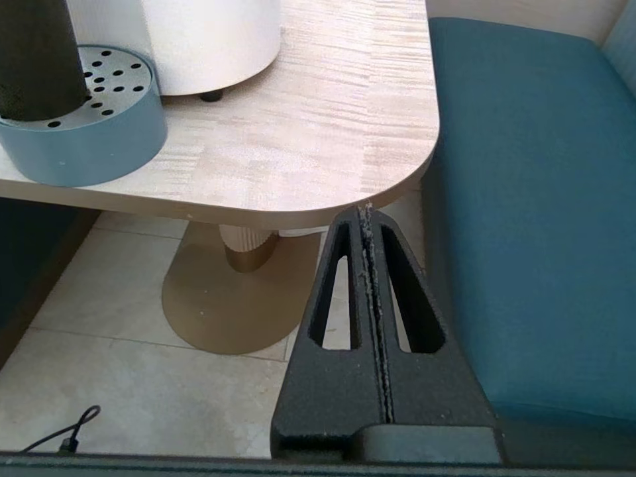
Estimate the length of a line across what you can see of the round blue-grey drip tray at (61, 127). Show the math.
Physical size ~ 11.1 cm
Edge pixels: (6, 152), (157, 86)
Size in the image = sqrt((157 - 6)**2 + (152 - 86)**2) = 165 px
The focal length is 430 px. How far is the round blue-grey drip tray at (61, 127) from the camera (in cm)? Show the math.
Depth = focal length * physical size / size in the image = 430 * 11.1 / 165 = 28.9 cm
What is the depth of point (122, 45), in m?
0.338
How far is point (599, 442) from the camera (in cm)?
53.1
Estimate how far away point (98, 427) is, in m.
0.823
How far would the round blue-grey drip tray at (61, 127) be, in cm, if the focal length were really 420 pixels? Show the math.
Depth = focal length * physical size / size in the image = 420 * 11.1 / 165 = 28.3 cm
